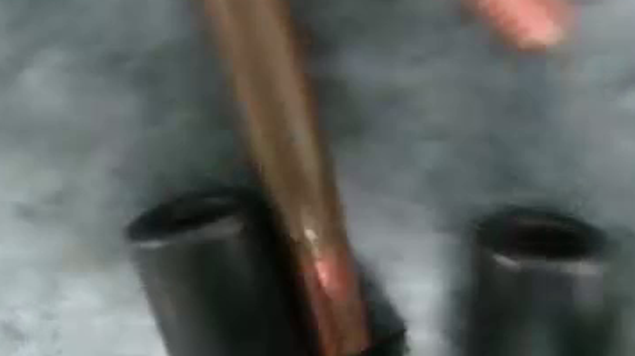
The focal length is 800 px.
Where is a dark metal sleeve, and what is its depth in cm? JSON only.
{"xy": [205, 248], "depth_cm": 10.2}
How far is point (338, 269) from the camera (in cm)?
11.2
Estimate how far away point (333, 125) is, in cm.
10.9
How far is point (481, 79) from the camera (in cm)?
10.6
